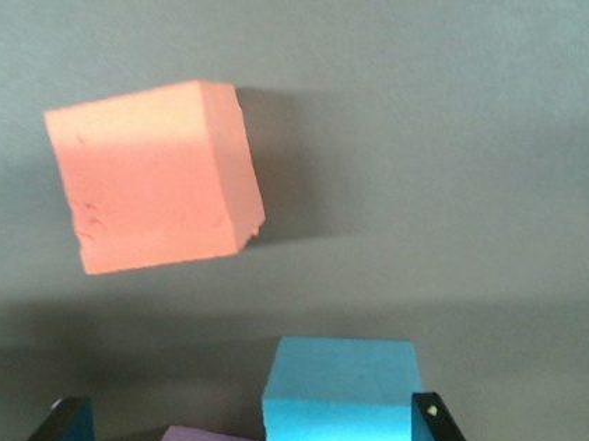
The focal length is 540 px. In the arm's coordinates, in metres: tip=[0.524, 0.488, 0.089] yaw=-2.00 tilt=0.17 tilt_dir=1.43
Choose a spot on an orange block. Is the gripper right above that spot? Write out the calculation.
Orange block: pixel (161, 186)
Going straight down, the gripper lands at: (296, 301)
Gap right in the picture ≈ -0.039 m
Gap up in the picture ≈ 0.061 m
Picture right, in the arm's axes = (cos(yaw), sin(yaw)) = (cos(-2.00), sin(-2.00)) = (-0.416, -0.909)
Picture up, in the arm's axes = (-sin(yaw), cos(yaw)) = (0.909, -0.416)
Move = gap right × picture right + gap up × picture up = -0.039 × (-0.416, -0.909) + 0.061 × (0.909, -0.416) = (0.072, 0.010) m
Goal = tip + move = (0.524, 0.488) + (0.072, 0.010) = (0.596, 0.498) m
Distance to move = √(0.072² + 0.010²) = 0.073 m
Lined up (within 0.02 m)? 0.073 ≥ 0.02, so no
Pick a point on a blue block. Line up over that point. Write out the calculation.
Blue block: pixel (337, 394)
Going straight down, the gripper lands at: (296, 301)
Gap right in the picture ≈ 0.023 m
Gap up in the picture ≈ -0.012 m
Picture right, in the arm's axes = (cos(yaw), sin(yaw)) = (cos(-2.00), sin(-2.00)) = (-0.416, -0.909)
Picture up, in the arm's axes = (-sin(yaw), cos(yaw)) = (0.909, -0.416)
Move = gap right × picture right + gap up × picture up = 0.023 × (-0.416, -0.909) + (-0.012) × (0.909, -0.416) = (-0.020, -0.016) m
Goal = tip + move = (0.524, 0.488) + (-0.020, -0.016) = (0.504, 0.472) m
Distance to move = √((-0.020)² + (-0.016)²) = 0.026 m
Already lined up (within 0.02 m)? 0.026 ≥ 0.02, so no
